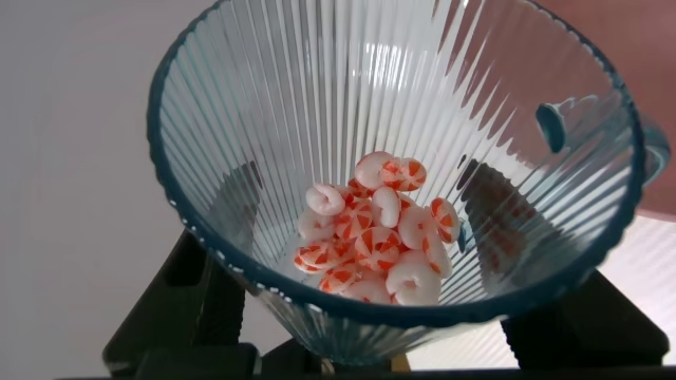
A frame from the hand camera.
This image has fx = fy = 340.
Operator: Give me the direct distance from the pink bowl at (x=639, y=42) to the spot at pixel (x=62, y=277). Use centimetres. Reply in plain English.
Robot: The estimated distance from the spot at pixel (x=62, y=277) to the pink bowl at (x=639, y=42) is 46.1 cm.
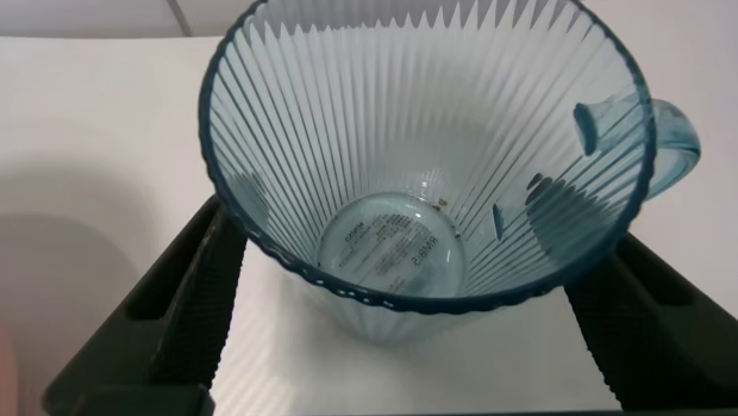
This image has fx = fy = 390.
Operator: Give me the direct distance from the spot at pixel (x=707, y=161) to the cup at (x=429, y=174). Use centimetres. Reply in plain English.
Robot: The estimated distance from the cup at (x=429, y=174) to the spot at pixel (x=707, y=161) is 14.4 cm.
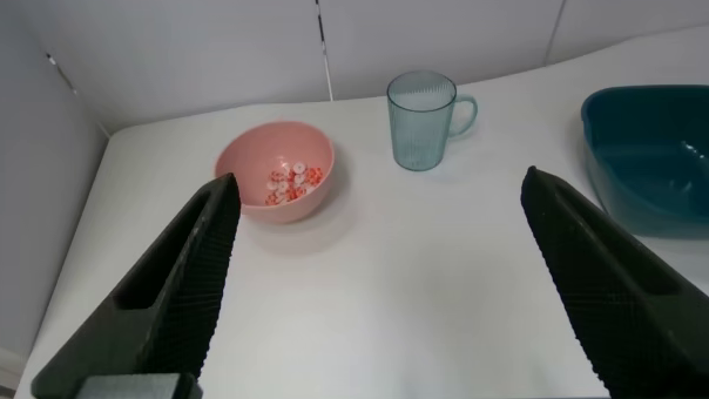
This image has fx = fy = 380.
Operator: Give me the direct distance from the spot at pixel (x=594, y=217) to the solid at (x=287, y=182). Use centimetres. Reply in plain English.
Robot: The estimated distance from the solid at (x=287, y=182) to the spot at pixel (x=594, y=217) is 44.9 cm.
